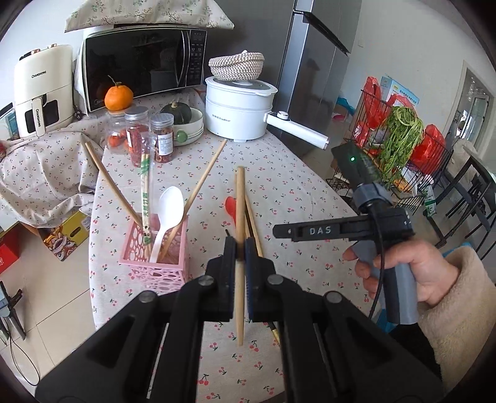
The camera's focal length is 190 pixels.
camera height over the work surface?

0.288 m

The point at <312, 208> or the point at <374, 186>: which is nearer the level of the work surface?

the point at <312, 208>

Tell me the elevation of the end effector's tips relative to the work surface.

0.175 m

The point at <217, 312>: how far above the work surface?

0.211 m

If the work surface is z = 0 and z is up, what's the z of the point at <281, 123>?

0.099 m

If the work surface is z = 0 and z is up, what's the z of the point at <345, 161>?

0.211 m

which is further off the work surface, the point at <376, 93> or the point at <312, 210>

the point at <376, 93>

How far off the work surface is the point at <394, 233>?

0.200 m

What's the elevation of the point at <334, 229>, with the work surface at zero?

0.169 m

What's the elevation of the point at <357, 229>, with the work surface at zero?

0.181 m

